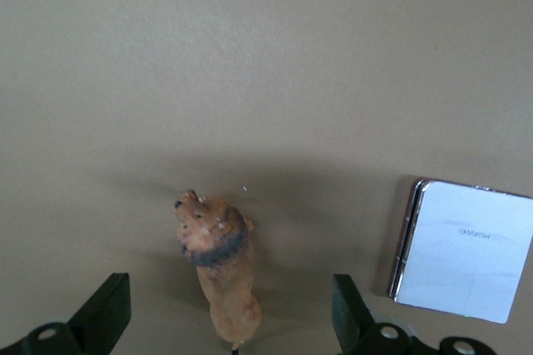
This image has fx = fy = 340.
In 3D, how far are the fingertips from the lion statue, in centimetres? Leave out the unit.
1.0
